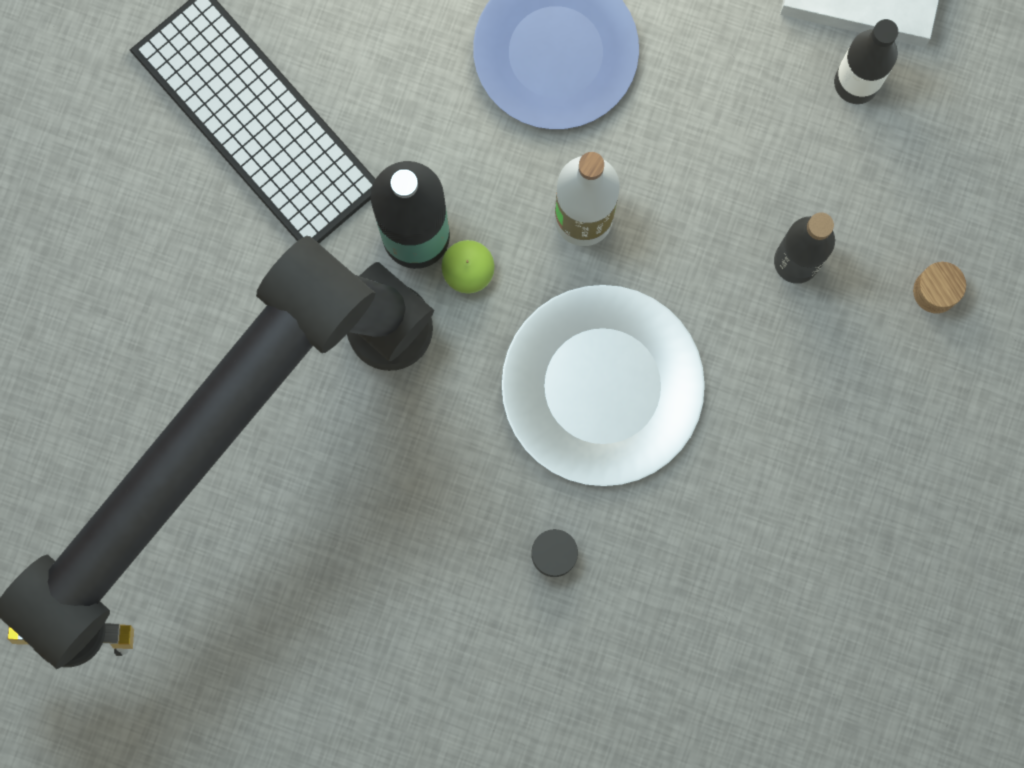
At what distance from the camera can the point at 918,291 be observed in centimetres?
282.8

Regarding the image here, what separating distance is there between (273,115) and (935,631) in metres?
1.08

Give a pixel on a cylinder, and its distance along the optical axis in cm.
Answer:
(554,553), 277.8 cm

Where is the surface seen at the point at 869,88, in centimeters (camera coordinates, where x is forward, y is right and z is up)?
(281.8, 45.6, 37.7)

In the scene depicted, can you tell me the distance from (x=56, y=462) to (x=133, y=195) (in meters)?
0.36

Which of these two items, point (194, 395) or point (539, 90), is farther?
point (539, 90)

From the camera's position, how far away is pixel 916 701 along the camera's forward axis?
2.79 m

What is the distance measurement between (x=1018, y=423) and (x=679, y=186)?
53.2cm

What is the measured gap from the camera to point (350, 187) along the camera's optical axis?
9.410ft

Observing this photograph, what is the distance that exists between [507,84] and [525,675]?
2.513 ft

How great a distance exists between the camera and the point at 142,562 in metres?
2.82

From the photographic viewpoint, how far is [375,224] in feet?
9.44

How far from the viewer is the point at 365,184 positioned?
2.87 metres

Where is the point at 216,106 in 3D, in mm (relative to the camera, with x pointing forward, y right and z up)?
(2879, -385, 361)

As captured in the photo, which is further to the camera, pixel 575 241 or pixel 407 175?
pixel 575 241

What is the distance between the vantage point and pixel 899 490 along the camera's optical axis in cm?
282.9

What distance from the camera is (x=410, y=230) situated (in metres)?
2.63

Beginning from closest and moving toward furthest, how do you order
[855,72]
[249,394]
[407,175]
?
[249,394]
[407,175]
[855,72]
